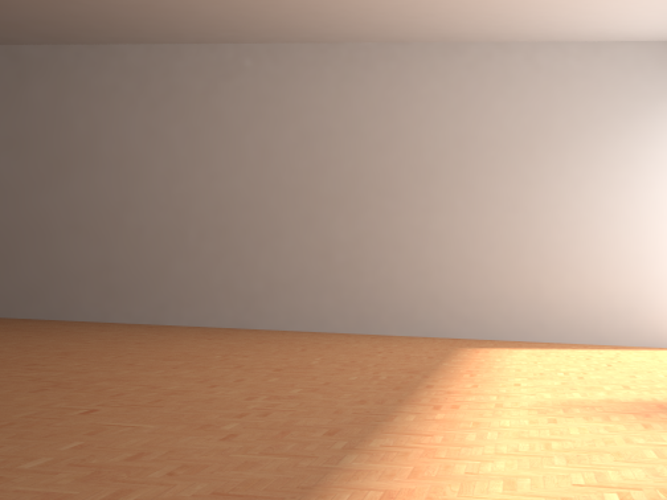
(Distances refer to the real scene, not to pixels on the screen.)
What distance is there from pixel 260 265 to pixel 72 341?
4822 mm

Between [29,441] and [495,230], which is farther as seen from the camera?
[495,230]

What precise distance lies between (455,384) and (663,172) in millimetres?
7945

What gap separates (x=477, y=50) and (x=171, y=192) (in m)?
4.66

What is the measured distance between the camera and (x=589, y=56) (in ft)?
51.5

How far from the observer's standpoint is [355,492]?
13.3 feet

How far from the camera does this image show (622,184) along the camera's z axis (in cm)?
1557

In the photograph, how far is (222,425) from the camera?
5700mm

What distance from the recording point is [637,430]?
6.20m

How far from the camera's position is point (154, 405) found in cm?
643

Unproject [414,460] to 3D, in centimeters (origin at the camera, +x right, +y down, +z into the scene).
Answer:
(33, 86, 482)

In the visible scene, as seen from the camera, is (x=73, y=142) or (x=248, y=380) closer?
(x=248, y=380)

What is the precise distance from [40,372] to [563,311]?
9.02 meters

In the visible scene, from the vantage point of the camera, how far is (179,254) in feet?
54.1

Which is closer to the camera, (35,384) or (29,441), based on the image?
(29,441)

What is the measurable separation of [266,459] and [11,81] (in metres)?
13.5

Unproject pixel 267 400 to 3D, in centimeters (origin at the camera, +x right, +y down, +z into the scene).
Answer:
(-39, 89, 696)

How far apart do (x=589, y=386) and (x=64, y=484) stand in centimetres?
565

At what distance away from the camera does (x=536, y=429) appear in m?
6.07

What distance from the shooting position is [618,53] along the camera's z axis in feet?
51.3

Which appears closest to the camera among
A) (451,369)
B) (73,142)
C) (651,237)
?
(451,369)

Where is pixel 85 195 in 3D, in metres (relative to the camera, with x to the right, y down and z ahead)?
(-3.58, -0.79, 16.76)

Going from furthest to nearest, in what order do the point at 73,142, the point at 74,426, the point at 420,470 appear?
the point at 73,142
the point at 74,426
the point at 420,470
